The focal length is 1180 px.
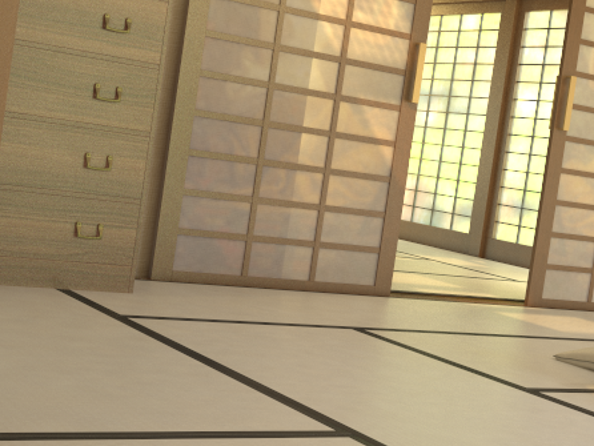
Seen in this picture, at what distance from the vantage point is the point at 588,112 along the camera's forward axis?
655 centimetres

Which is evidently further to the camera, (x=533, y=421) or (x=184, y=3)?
(x=184, y=3)

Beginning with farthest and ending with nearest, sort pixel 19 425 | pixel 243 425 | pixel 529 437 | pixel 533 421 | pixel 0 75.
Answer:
pixel 533 421, pixel 529 437, pixel 243 425, pixel 19 425, pixel 0 75

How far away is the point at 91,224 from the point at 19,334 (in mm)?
1152

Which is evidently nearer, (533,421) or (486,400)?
(533,421)

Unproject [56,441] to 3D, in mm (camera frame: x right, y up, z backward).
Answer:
(-486, -442, -2425)

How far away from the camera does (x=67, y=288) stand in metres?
4.63

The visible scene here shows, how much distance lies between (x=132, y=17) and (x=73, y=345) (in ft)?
5.32

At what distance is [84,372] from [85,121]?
1663mm

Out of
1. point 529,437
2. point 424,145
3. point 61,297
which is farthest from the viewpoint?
point 424,145

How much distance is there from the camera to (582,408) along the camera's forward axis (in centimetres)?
360

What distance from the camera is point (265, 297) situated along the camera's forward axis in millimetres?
5234

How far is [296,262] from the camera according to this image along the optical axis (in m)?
5.71

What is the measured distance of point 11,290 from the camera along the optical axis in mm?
4390

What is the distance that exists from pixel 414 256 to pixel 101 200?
472 cm

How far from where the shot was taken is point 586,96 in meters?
6.53

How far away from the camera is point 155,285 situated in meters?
5.12

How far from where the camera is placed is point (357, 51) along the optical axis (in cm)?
574

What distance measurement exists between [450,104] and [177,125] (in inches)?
227

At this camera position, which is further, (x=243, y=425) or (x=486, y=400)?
(x=486, y=400)

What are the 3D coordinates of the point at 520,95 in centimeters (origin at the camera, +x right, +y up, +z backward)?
(188, 108, -988)

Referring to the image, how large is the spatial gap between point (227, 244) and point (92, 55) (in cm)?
129

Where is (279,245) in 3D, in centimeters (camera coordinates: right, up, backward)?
(-8, -11, -565)
